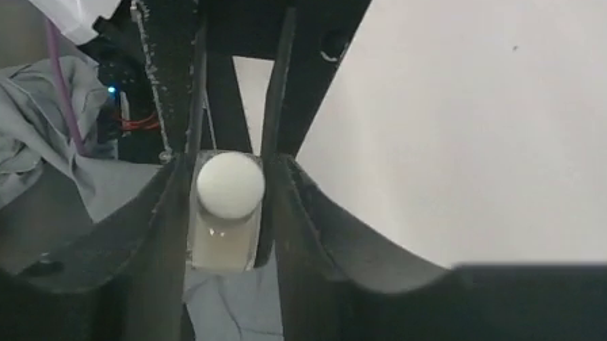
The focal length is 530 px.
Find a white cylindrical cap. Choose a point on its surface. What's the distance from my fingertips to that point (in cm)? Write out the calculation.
Where the fingertips would meet: pixel (231, 168), depth ≈ 14.9 cm
White cylindrical cap: pixel (229, 183), depth ≈ 12.7 cm
Forward = object depth - fingertip depth = 12.7 - 14.9 = -2.2 cm
Right of the fingertips ≈ 0.0 cm
Down from the fingertips ≈ 0.1 cm
Straight-line distance = sqrt(forward^2 + right^2 + down^2) = sqrt((-2.2)^2 + 0.0^2 + 0.1^2) = 2.2 cm
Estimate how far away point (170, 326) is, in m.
0.097
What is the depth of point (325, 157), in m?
0.496
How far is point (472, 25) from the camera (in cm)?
53.1
